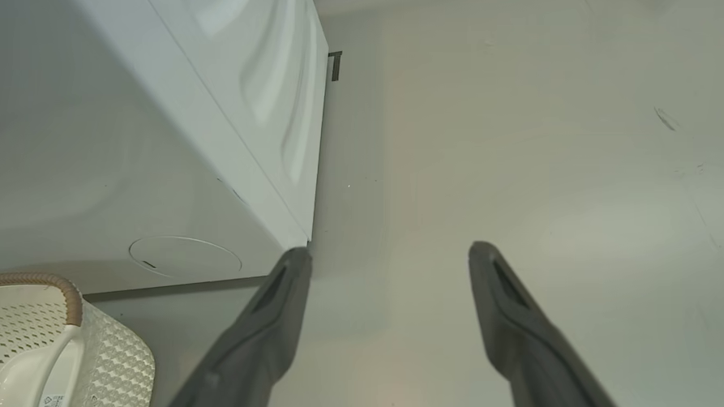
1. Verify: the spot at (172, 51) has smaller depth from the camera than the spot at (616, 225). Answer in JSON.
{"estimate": true}
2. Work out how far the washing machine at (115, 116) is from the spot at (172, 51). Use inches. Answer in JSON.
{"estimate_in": 2.1}
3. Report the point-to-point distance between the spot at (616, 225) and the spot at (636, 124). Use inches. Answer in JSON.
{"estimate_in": 6.3}
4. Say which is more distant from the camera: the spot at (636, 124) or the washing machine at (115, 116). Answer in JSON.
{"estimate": "spot at (636, 124)"}
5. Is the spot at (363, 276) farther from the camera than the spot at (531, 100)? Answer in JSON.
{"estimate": false}
